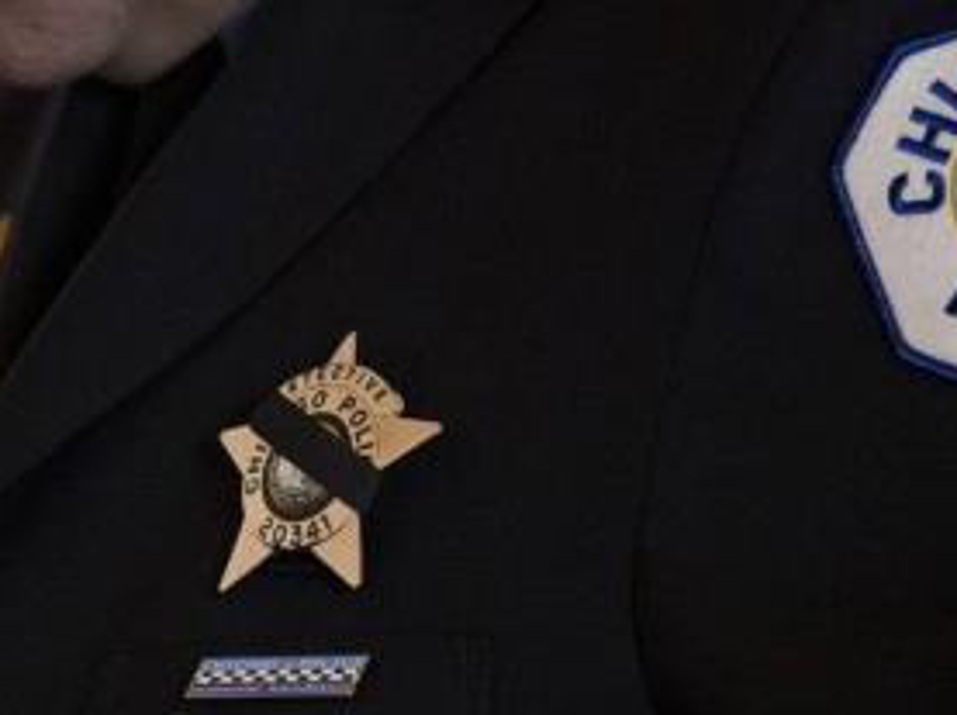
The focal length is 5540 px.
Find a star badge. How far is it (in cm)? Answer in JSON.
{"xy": [319, 464], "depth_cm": 154.8}
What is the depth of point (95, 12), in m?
1.67
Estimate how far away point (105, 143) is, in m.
1.80
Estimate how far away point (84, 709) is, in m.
1.57
